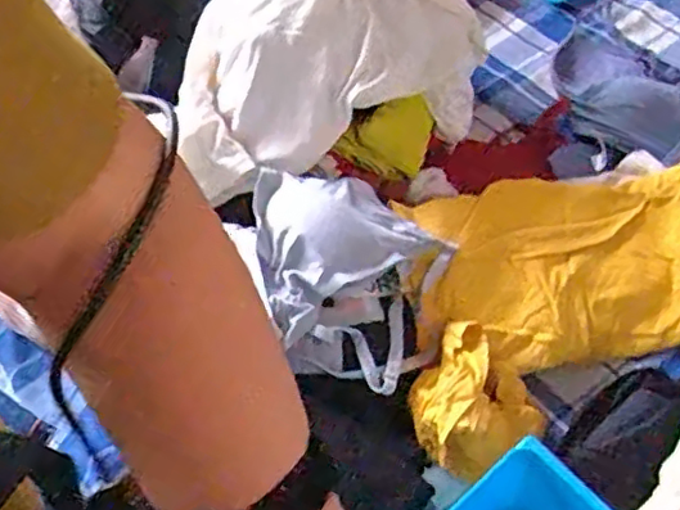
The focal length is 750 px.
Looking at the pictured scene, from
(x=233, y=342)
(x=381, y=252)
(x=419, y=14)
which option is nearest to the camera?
(x=233, y=342)

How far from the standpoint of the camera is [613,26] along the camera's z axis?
100.6 centimetres

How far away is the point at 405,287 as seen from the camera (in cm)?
66.7

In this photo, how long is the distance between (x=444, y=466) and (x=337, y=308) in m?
0.160

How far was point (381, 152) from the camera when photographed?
2.440 ft

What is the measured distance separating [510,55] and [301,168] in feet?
1.334

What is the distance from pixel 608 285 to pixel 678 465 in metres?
0.210

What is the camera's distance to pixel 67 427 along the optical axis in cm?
30.8

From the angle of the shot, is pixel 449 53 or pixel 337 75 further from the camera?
pixel 449 53

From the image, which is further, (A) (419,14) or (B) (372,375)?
(A) (419,14)

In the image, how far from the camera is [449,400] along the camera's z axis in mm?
602

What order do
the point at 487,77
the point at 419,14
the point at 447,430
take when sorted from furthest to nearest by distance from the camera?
the point at 487,77 → the point at 419,14 → the point at 447,430

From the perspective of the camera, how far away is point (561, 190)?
759mm

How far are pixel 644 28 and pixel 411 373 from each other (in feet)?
2.137

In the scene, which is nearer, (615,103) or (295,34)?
(295,34)

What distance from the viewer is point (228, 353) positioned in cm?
30.4

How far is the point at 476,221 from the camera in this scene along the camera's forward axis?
28.32 inches

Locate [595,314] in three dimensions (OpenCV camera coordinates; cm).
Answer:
(23.8, 5.5, 68.5)

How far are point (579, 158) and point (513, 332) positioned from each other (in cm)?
28.0

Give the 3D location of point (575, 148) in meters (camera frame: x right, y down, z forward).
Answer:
(0.272, -0.123, 0.854)

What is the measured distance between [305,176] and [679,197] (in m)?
0.366

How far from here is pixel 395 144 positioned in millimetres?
737

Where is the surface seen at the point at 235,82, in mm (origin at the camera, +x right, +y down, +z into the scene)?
(-101, -168, 745)
